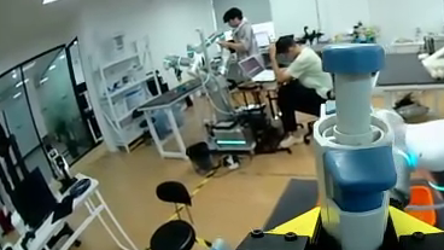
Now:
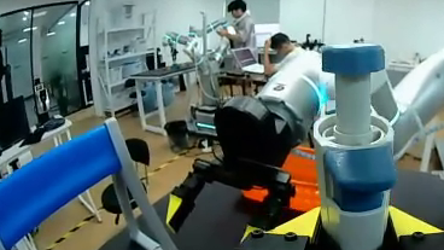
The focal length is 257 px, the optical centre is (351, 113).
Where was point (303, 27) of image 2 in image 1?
[298, 19]
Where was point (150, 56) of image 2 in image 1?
[150, 80]
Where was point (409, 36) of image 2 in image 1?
[406, 11]
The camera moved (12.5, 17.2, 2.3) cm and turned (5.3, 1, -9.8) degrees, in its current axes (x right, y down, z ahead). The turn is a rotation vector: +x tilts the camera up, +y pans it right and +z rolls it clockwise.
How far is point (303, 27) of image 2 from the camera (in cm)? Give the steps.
In image 1: (298, 19)
Lens distortion: too large to triangulate
Depth by eye: about 537.7 cm
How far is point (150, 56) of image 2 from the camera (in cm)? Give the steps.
In image 1: (150, 80)
Lens distortion: too large to triangulate
Depth by eye: about 376.8 cm
